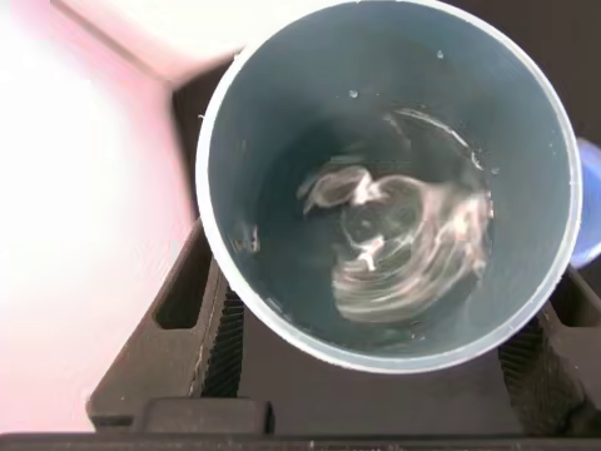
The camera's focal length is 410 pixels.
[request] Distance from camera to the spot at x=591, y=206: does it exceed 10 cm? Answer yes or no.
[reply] yes
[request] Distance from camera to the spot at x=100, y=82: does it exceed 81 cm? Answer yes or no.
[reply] no
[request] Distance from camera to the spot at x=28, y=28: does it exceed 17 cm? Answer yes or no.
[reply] yes
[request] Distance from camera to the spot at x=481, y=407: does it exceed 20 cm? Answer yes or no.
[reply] yes
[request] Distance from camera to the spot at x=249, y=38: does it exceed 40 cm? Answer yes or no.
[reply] yes
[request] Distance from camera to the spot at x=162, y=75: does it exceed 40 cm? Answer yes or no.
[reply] yes
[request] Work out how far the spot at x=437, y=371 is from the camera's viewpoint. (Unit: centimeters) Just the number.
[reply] 33.2
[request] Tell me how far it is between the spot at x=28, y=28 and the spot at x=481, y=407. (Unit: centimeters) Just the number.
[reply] 48.8
